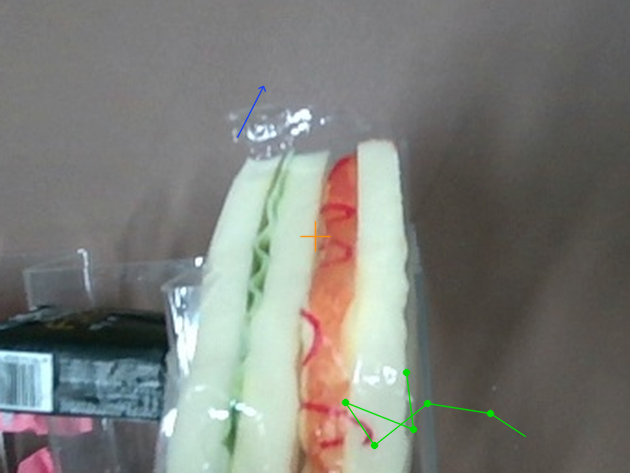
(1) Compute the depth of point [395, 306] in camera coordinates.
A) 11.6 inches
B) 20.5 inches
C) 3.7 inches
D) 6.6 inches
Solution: D) 6.6 inches
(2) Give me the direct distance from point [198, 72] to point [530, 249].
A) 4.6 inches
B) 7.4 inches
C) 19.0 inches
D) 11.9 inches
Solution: B) 7.4 inches
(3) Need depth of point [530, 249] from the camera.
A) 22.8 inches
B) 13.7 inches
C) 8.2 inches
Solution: B) 13.7 inches
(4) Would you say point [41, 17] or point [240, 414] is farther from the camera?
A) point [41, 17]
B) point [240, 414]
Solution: A) point [41, 17]
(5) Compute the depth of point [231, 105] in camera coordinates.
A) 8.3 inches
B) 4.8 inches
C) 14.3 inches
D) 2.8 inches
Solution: C) 14.3 inches
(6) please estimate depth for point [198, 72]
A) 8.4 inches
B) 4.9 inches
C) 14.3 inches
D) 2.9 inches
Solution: C) 14.3 inches
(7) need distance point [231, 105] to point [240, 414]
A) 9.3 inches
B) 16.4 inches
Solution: A) 9.3 inches
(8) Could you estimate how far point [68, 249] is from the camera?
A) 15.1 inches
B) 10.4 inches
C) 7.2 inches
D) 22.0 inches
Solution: A) 15.1 inches
